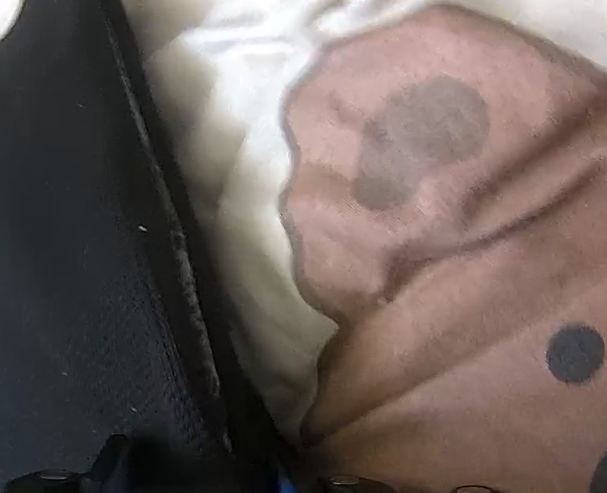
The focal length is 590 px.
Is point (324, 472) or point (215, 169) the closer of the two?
point (324, 472)

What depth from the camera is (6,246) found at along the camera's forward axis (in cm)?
17.5

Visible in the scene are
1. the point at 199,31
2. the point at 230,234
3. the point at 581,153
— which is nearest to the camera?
the point at 581,153

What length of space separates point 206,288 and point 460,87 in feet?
0.242

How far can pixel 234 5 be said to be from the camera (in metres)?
0.165

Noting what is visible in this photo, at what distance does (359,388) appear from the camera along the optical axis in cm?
13.5

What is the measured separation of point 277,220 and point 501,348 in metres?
0.064

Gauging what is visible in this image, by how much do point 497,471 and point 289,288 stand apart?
0.066 meters

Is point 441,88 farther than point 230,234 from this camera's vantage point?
No

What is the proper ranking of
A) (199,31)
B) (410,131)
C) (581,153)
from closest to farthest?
(581,153) → (410,131) → (199,31)

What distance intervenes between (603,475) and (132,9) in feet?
0.694

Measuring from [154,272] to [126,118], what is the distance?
0.049 metres

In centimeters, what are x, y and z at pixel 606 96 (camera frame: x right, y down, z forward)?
(5.7, -2.8, 9.8)

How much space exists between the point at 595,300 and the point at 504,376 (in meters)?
0.024

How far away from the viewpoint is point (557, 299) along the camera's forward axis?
4.16 inches

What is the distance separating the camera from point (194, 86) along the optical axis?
6.62 inches

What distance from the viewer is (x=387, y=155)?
12.5cm

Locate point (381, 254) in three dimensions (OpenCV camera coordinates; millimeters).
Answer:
(17, 1, 128)

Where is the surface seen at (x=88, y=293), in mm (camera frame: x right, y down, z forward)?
(-55, 12, 146)

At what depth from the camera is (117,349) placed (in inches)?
5.52

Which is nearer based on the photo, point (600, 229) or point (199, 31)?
point (600, 229)

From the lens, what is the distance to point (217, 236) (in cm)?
15.1

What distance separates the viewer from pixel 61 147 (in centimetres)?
17.1
